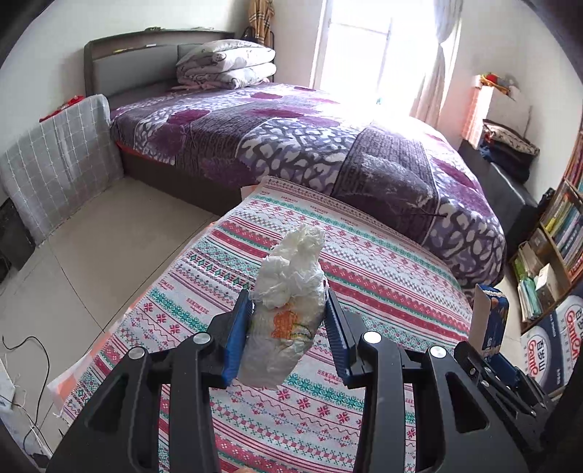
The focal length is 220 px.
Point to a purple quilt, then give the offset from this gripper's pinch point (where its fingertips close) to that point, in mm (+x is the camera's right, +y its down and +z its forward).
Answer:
(309, 138), offset (64, -327, 460)

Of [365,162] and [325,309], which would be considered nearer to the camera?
[325,309]

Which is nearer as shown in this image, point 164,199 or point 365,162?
point 365,162

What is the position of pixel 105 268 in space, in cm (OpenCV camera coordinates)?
(-64.8, 9.9, 60.4)

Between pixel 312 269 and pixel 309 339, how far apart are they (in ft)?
0.116

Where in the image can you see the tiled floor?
(91,247)

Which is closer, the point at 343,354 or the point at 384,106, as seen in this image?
the point at 343,354

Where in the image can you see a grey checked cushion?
(58, 160)

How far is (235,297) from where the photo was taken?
12.73 inches

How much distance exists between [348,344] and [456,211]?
561 mm

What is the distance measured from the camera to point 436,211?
461 mm

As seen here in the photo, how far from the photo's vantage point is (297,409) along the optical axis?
22.2 centimetres

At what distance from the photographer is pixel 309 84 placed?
2137 millimetres

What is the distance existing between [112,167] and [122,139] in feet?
0.642

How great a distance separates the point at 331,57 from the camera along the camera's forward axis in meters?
1.868

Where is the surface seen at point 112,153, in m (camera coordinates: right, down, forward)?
(-0.913, -0.456, 0.840)

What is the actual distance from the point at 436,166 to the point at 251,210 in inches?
25.29

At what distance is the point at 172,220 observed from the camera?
81.2 centimetres

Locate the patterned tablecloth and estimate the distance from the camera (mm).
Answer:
(382,276), 373 mm

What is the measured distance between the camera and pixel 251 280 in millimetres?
347

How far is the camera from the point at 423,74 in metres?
1.465
